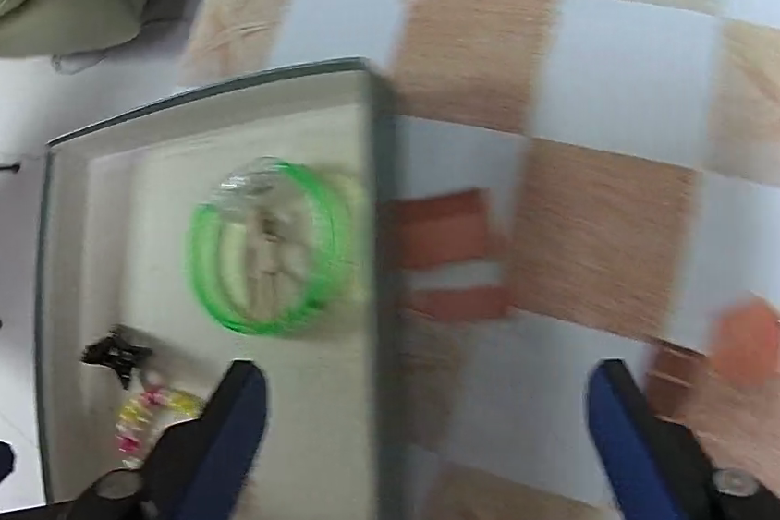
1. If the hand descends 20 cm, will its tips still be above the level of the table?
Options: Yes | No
No
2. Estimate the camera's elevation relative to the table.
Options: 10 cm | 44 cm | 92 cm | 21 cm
21 cm
